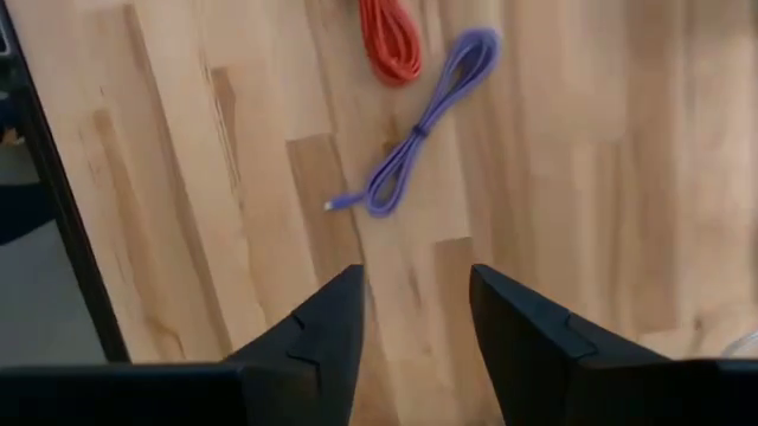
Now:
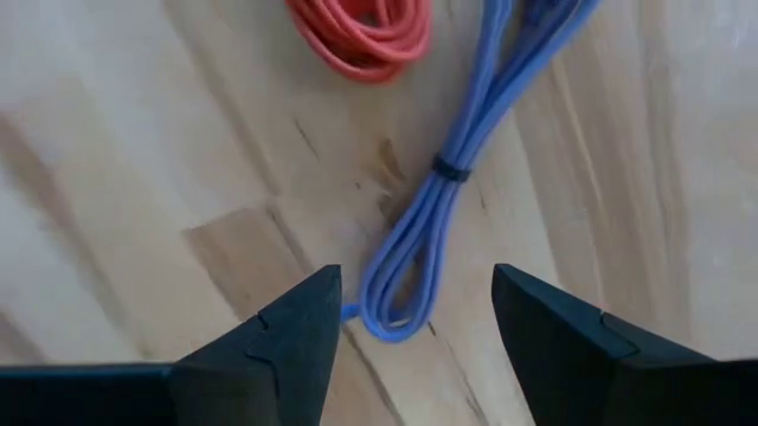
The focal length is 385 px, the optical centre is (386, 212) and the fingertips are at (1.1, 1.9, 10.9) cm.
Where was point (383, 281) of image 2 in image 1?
[376, 183]
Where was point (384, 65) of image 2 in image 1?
[400, 79]
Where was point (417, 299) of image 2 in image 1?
[391, 196]
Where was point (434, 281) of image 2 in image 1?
[401, 187]
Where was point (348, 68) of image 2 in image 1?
[385, 76]
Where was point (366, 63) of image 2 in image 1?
[393, 76]
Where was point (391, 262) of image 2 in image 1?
[382, 173]
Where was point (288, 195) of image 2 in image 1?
[341, 133]
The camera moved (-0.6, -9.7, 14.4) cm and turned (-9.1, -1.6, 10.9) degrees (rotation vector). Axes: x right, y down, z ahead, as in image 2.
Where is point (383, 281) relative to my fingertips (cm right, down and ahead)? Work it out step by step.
Same point in image 1: (376, 183)
Lens distortion: small
With the camera's turn undone = (376, 183) rotated by (9.1, 1.6, -10.9) degrees = (375, 122)
Disparity in y = 122 − 281 = -159 px
Pixels from centre = 122 − 212 = -90 px
Depth = (focal length × move down − pixels from centre × move ahead) ÷ disparity = (385 × (-9.7) − (-90) × 14.4) ÷ (-159) = (-3734.5 − (-1296)) ÷ (-159) = -2438.5 ÷ (-159) = 15.3 cm
Right of the camera = (x − centre x) × depth ÷ focal length = (383 − 386) × 15.3 ÷ 385 = -0.1 cm
Down from the camera = (y − centre y) × depth ÷ focal length = (281 − 212) × 15.3 ÷ 385 = 2.7 cm
From the fingertips = (right, down, depth) − fingertips = (-0.1, 2.7, 15.3) − (1.1, 1.9, 10.9) = (-1.2, 0.8, 4.4) cm
Is that point where the fingertips would close? no
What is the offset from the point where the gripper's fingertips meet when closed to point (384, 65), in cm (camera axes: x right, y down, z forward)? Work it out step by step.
Same point in image 1: (400, 79)
Lens distortion: small
With the camera's turn undone = (400, 79) rotated by (9.1, 1.6, -10.9) degrees = (379, 5)
Disparity in y = 5 − 65 = -60 px
Pixels from centre = 5 − 212 = -207 px
Depth = (focal length × move down − pixels from centre × move ahead) ÷ disparity = (385 × (-9.7) − (-207) × 14.4) ÷ (-60) = (-3734.5 − (-2980.8)) ÷ (-60) = -753.7 ÷ (-60) = 12.6 cm
Right of the camera = (x − centre x) × depth ÷ focal length = (384 − 386) × 12.6 ÷ 385 = -0.1 cm
Down from the camera = (y − centre y) × depth ÷ focal length = (65 − 212) × 12.6 ÷ 385 = -4.8 cm
From the fingertips = (right, down, depth) − fingertips = (-0.1, -4.8, 12.6) − (1.1, 1.9, 10.9) = (-1.2, -6.7, 1.7) cm
Is that point where the fingertips would close? no
